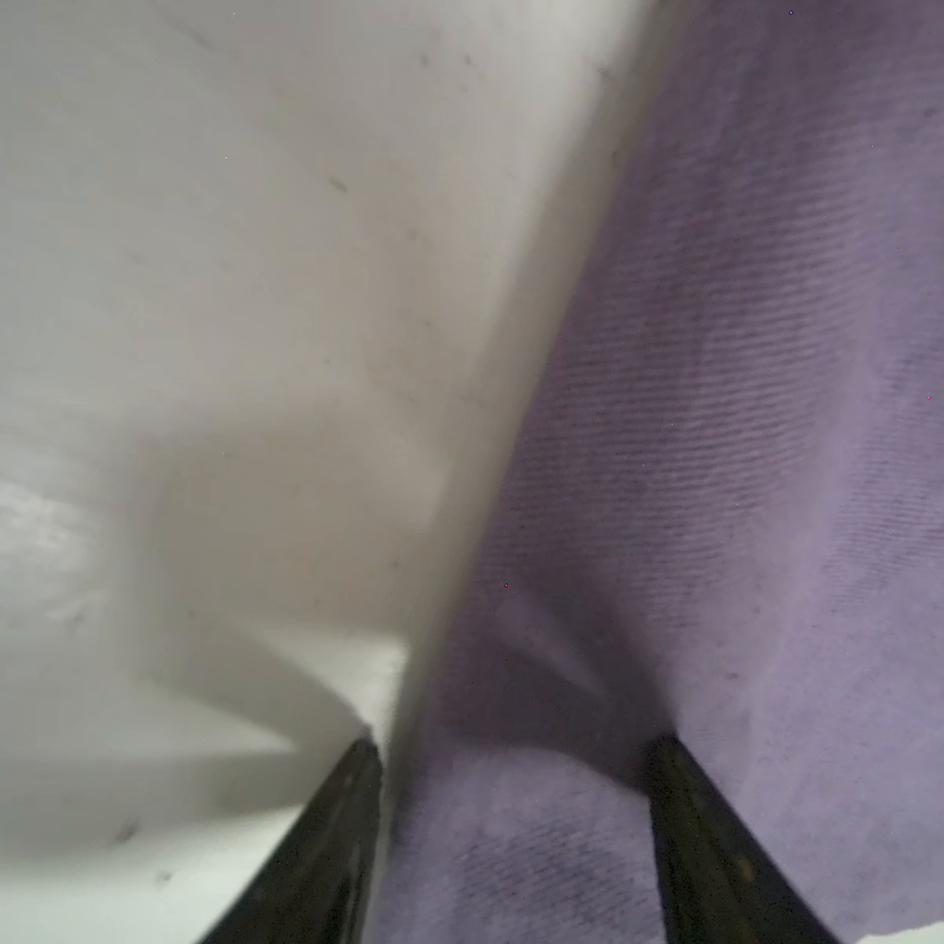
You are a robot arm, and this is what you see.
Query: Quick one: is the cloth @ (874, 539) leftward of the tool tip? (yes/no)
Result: No.
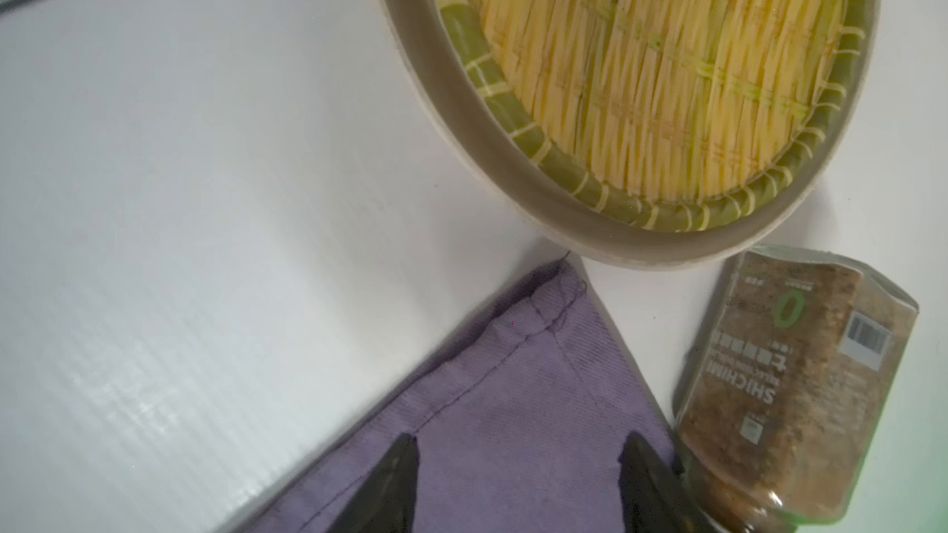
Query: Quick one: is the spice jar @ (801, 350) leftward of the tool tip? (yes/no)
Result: No.
